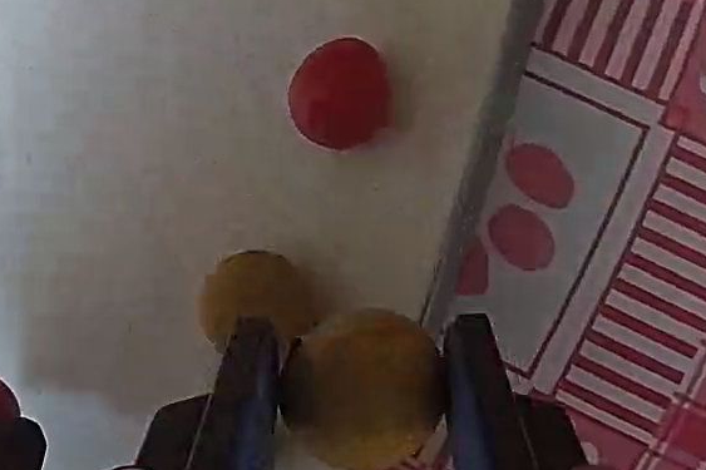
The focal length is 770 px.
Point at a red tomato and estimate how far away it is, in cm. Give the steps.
Location: (336, 98)
Opposite edges: (338, 38), (338, 149)
Span in pixels = 149 - 38 = 111 px
Actual span ≈ 2.4 cm
Depth = focal length × actual span / span in pixels = 770 × 2.4 / 111 = 16.6 cm
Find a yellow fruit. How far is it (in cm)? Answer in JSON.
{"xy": [364, 380], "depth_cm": 11.1}
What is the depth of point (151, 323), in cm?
19.3
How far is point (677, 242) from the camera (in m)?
0.16
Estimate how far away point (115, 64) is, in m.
0.20
